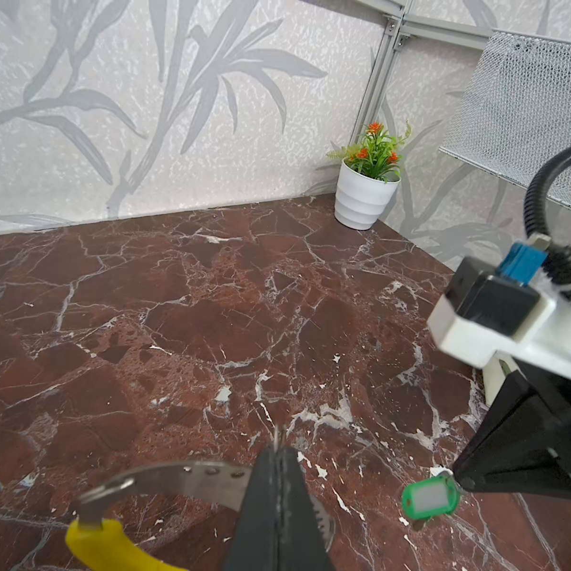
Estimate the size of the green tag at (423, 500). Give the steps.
Actual size ≈ 4.6 cm
Opposite edges: (402, 507), (458, 489)
Size in the image = √((458 − 402)² + (507 − 489)²) = 59 px
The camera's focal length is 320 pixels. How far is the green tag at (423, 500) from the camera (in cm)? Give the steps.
Distance from the camera = focal length × actual size ÷ size in the image = 320 × 4.6 ÷ 59 = 24.9 cm
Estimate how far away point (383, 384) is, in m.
0.410
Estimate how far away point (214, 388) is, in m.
0.354
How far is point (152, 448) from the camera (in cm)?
29.6
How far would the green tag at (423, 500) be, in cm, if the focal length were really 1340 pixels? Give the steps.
Distance from the camera = focal length × actual size ÷ size in the image = 1340 × 4.6 ÷ 59 = 104.5 cm
